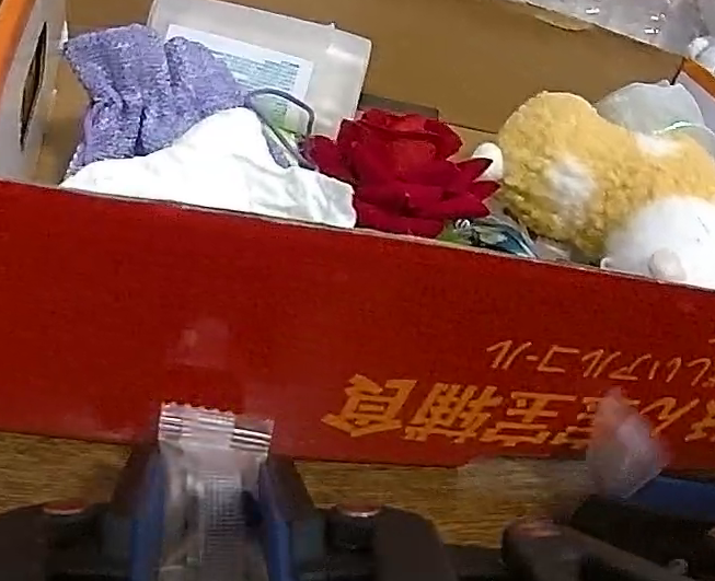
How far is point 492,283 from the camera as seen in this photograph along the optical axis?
17.1 centimetres

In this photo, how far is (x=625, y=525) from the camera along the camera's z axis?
0.627 ft

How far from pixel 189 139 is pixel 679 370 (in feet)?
0.466

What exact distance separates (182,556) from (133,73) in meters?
0.161

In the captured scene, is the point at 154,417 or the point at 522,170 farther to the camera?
the point at 522,170

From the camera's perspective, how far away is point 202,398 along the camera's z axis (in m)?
0.179

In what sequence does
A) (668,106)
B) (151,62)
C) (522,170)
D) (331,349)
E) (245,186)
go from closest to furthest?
(331,349)
(245,186)
(151,62)
(522,170)
(668,106)

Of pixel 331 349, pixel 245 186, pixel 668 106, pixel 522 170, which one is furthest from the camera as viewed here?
pixel 668 106

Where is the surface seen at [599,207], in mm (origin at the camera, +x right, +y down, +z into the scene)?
(94, -31, 307)

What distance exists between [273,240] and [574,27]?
11.68 inches

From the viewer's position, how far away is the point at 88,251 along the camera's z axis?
0.146 metres

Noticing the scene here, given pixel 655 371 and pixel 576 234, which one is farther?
pixel 576 234

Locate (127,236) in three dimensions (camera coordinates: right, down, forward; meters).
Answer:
(-0.042, -0.010, 0.146)

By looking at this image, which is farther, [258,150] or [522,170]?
[522,170]

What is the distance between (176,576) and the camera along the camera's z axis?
128mm

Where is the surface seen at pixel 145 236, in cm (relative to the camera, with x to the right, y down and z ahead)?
(-3.9, -1.0, 14.7)

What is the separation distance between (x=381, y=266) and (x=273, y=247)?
23 mm

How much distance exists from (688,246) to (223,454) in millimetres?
193

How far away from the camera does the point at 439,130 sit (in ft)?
0.856

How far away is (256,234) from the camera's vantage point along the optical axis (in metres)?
0.151

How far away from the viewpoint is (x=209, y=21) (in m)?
0.290

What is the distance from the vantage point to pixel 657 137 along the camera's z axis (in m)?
0.316

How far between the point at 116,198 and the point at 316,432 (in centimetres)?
8.0
